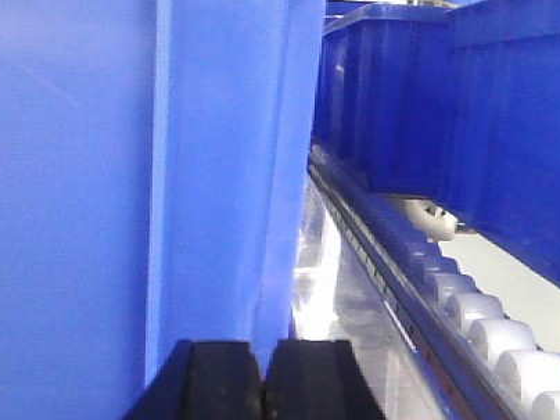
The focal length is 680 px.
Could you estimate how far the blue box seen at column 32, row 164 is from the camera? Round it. 0.16 metres
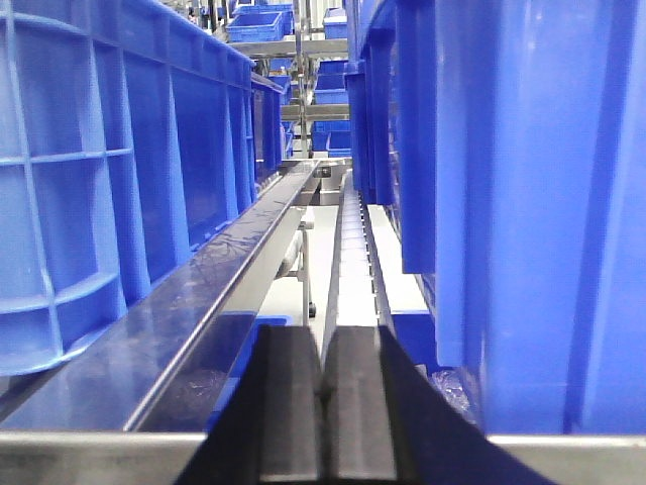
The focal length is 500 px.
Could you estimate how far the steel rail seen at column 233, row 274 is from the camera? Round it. 0.33 metres
